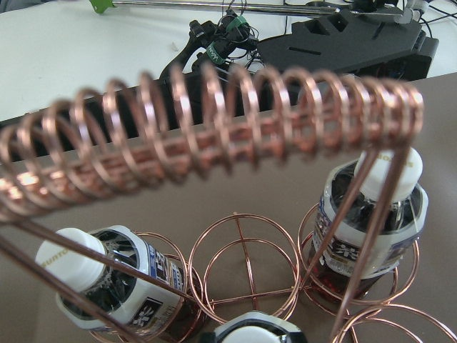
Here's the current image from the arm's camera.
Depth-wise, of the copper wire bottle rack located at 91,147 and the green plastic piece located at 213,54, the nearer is the copper wire bottle rack.
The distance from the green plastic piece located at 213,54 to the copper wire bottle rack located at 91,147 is 55.2 cm.
